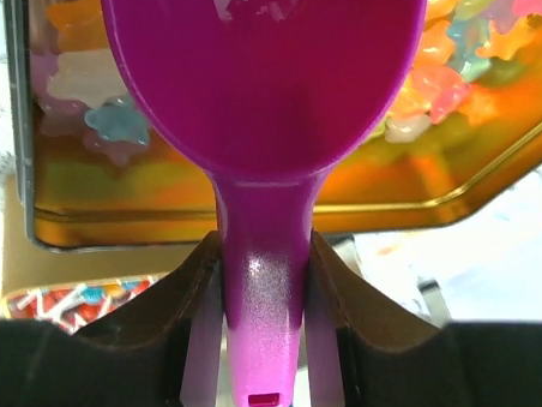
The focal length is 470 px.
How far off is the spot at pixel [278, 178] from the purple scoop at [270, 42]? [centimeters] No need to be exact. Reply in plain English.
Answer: A string stretched from the purple scoop at [270, 42] to the spot at pixel [278, 178] would measure 3 cm.
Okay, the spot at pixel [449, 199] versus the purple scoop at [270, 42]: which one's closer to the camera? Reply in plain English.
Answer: When the spot at pixel [449, 199] and the purple scoop at [270, 42] are compared by distance to the camera, the closer is the purple scoop at [270, 42].
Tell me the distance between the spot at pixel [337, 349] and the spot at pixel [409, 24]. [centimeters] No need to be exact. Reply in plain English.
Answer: Going straight from the spot at pixel [337, 349] to the spot at pixel [409, 24] covers 7 cm.
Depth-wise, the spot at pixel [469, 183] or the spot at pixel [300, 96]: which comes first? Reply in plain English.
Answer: Of the spot at pixel [469, 183] and the spot at pixel [300, 96], the shallower in depth is the spot at pixel [300, 96].
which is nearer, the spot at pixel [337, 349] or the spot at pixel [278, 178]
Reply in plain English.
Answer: Of the spot at pixel [337, 349] and the spot at pixel [278, 178], nearest the camera position is the spot at pixel [337, 349].
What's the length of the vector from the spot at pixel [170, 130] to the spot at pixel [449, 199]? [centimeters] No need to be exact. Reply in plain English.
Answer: The Euclidean distance from the spot at pixel [170, 130] to the spot at pixel [449, 199] measures 15 cm.
